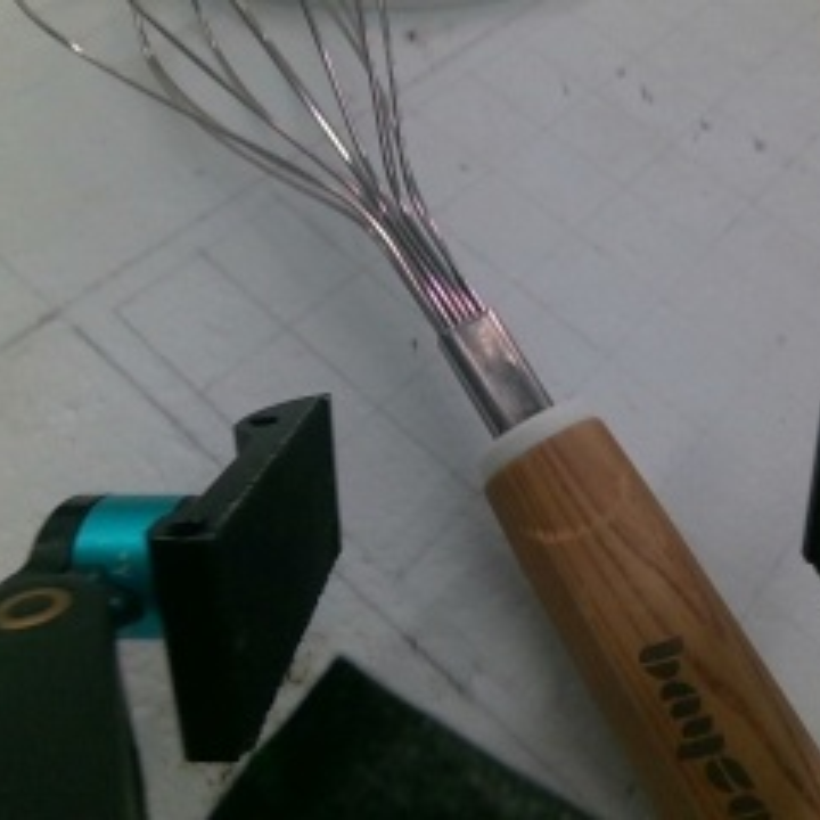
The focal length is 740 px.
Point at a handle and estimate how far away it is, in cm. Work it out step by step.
Position in the image: (633, 579)
Endpoints: (593, 694), (729, 608)
Span in pixels = sqrt((729 - 593)^2 + (694 - 608)^2) = 161 px
Physical span ≈ 2.3 cm
Distance = focal length * physical span / span in pixels = 740 * 2.3 / 161 = 10.6 cm
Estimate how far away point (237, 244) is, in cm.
14.7
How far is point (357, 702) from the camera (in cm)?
11.2
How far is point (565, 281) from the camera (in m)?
0.155
